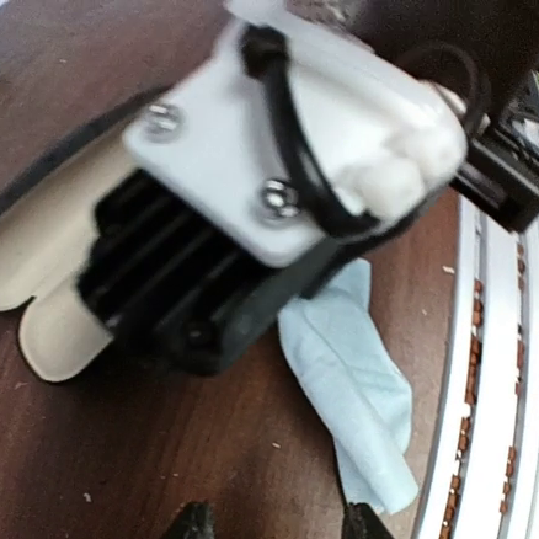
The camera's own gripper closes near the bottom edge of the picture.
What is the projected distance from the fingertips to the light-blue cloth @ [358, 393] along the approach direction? approximately 7.3 cm
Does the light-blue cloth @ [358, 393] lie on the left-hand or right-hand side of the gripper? right
